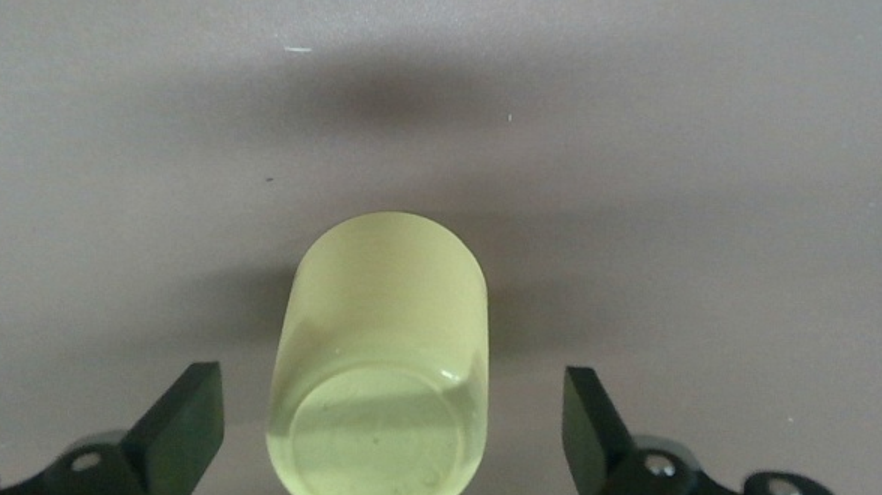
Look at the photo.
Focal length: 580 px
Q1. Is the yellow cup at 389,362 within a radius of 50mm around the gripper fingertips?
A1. yes

